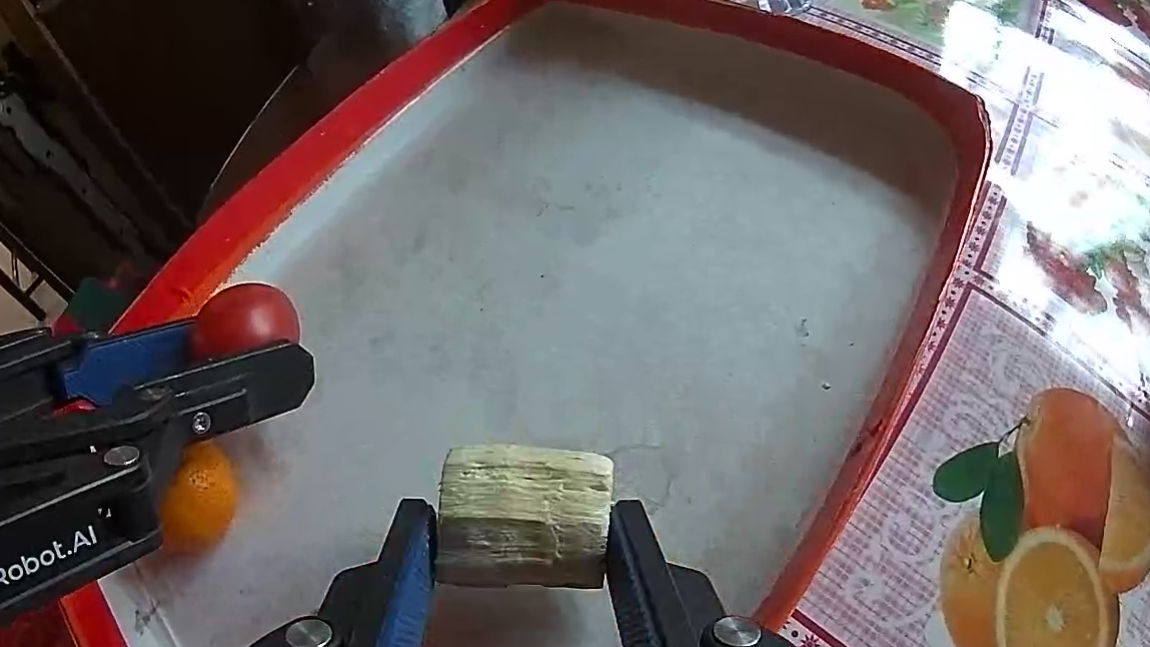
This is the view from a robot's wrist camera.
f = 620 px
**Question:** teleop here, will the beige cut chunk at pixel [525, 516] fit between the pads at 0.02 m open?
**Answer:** nope

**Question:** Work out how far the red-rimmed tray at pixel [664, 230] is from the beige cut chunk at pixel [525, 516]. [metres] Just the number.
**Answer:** 0.111

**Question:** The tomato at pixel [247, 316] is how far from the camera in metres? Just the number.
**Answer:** 0.155

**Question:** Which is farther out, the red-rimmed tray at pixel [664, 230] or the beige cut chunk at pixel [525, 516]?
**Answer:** red-rimmed tray

